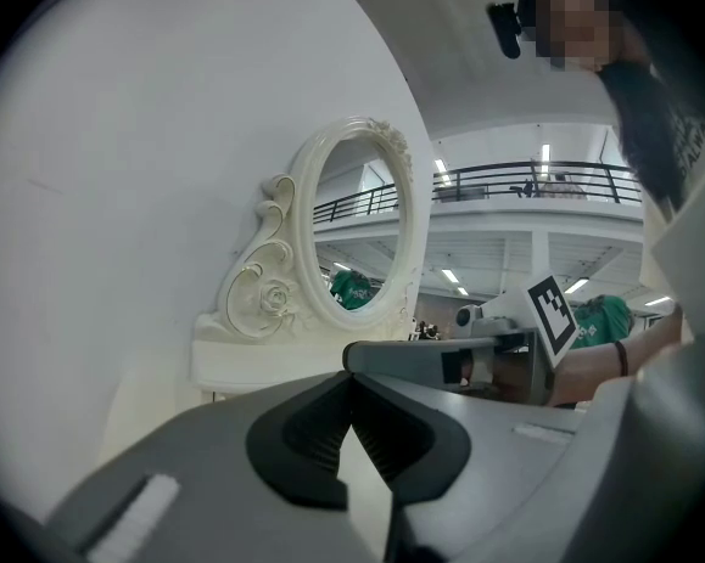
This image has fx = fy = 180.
How far from the camera would you say the surface at <430, 183> is? -> about 992 mm
Compute the depth of the surface at <504, 277> in camera coordinates. -> about 4209 mm
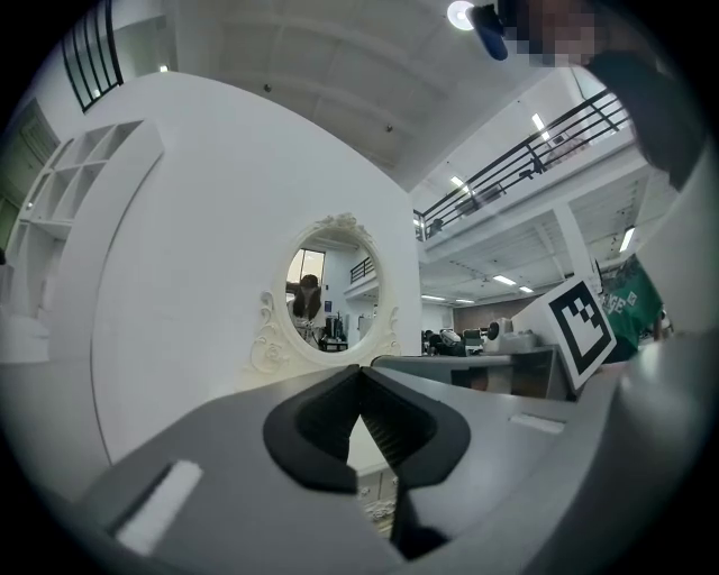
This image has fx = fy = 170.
How far from the camera would you say the surface at <379, 371> is? -> about 99 mm
Compute the depth of the surface at <342, 372> in camera coordinates. -> about 98 mm
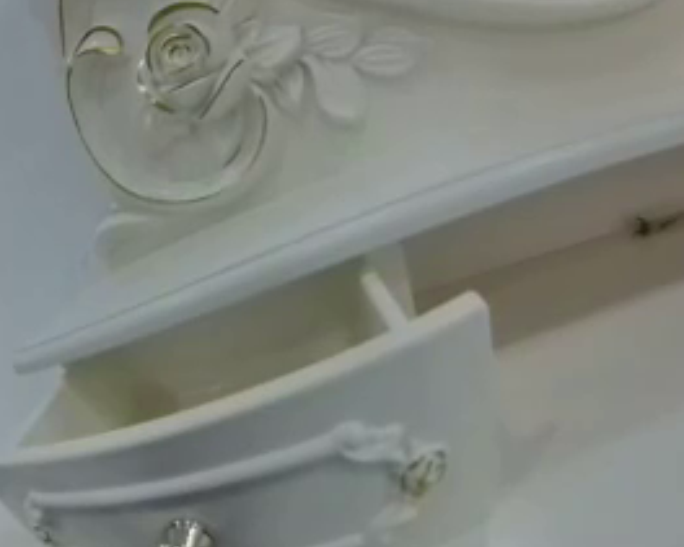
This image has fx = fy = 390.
How far from the camera would you say the surface at <250, 133> is? -> about 234 mm
Compute the depth of the surface at <353, 239> in camera coordinates. -> about 130 mm
